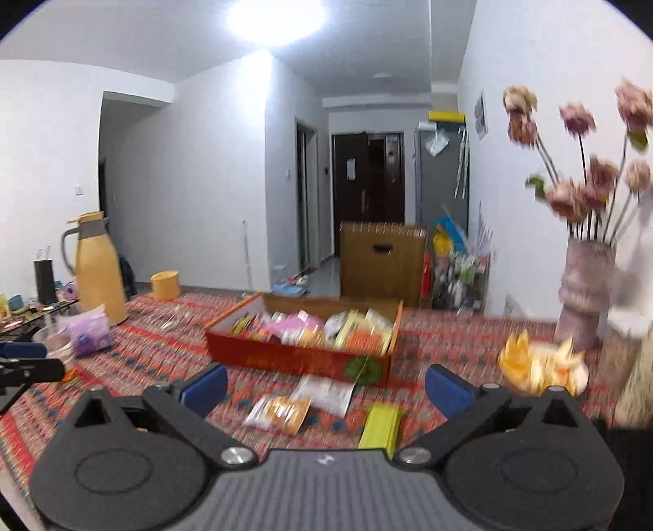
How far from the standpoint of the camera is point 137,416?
7.3cm

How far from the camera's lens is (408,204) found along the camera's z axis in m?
4.532

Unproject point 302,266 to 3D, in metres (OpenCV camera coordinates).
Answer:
(-0.349, -0.395, 4.098)

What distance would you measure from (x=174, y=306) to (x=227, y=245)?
8.070ft

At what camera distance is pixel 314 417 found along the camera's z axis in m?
0.389

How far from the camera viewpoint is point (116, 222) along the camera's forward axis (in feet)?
11.783

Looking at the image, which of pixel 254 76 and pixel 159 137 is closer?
pixel 254 76

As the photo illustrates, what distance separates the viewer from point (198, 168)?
2.954 meters

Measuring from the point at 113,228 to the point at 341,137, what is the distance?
3.793 metres

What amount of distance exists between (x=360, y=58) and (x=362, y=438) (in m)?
3.753

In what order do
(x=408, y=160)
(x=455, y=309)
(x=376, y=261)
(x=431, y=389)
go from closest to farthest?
(x=431, y=389) → (x=376, y=261) → (x=455, y=309) → (x=408, y=160)

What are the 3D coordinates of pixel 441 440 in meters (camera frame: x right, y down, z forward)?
(0.026, 0.033, 0.061)

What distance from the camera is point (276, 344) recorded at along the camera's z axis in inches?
18.16

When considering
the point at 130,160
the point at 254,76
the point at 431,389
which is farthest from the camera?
the point at 130,160

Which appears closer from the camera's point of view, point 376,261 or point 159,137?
point 376,261

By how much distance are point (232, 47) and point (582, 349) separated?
11.544ft

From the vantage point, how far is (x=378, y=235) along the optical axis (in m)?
1.323

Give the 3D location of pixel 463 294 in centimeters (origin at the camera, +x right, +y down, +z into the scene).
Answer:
(96.8, -0.7, 203.0)

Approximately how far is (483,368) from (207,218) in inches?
126.83

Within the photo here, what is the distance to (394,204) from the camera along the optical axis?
15.088 ft

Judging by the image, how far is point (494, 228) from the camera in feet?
5.793

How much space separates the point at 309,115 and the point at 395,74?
52.34 inches
